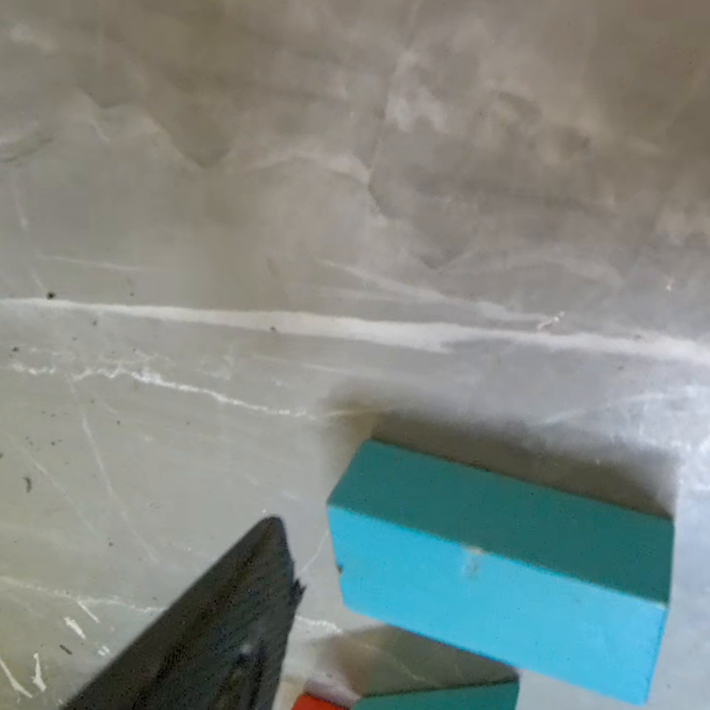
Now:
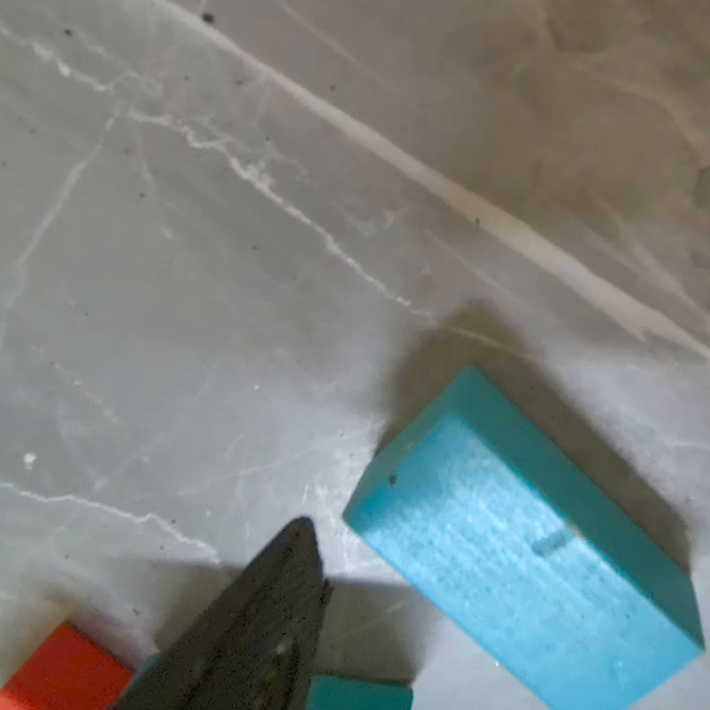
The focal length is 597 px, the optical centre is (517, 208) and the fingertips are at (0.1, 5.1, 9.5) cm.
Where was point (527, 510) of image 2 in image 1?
[437, 550]
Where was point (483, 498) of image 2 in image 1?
[403, 555]
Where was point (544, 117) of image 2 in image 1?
[242, 224]
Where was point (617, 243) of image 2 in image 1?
[365, 286]
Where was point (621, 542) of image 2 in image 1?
[537, 536]
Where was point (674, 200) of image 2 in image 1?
[371, 225]
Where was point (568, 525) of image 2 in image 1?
[473, 549]
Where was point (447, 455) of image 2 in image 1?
[355, 536]
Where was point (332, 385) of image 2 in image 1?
[301, 490]
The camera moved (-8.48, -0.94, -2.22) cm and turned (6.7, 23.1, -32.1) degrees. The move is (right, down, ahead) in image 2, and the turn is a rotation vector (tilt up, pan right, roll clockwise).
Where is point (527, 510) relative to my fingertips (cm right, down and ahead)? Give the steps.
Match in image 1: (437, 550)
Lens distortion: small
With the camera's turn undone = (437, 550) rotated by (-6.7, -23.1, 32.1) degrees = (-114, 536)
Parallax in x = -114 − 527 = -641 px
Pixels from centre = -114 − 517 = -631 px
Depth = (focal length × move right − pixels from centre × move ahead) ÷ parallax = (597 × (-8.48) − (-631) × (-2.22)) ÷ (-641) = (-5062.56 − 1400.82) ÷ (-641) = -6463.38 ÷ (-641) = 10.1 cm
Right of the camera ≈ 0.2 cm
Down from the camera ≈ 4.8 cm
Offset = (right, down, depth) − fingertips = (0.2, 4.8, 10.1) − (0.1, 5.1, 9.5) = (0.1, -0.3, 0.6) cm
Would closing now pinch that exact spot? maybe
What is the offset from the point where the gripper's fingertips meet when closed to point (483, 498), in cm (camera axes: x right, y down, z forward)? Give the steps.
Match in image 1: (403, 555)
Lens distortion: small
With the camera's turn undone = (403, 555) rotated by (-6.7, -23.1, 32.1) degrees = (-172, 526)
Parallax in x = -172 − 483 = -655 px
Pixels from centre = -172 − 517 = -689 px
Depth = (focal length × move right − pixels from centre × move ahead) ÷ parallax = (597 × (-8.48) − (-689) × (-2.22)) ÷ (-655) = (-5062.56 − 1529.58) ÷ (-655) = -6592.14 ÷ (-655) = 10.1 cm
Right of the camera ≈ -0.6 cm
Down from the camera ≈ 4.6 cm
Offset = (right, down, depth) − fingertips = (-0.6, 4.6, 10.1) − (0.1, 5.1, 9.5) = (-0.7, -0.5, 0.6) cm
Would closing now pinch that exact spot? maybe
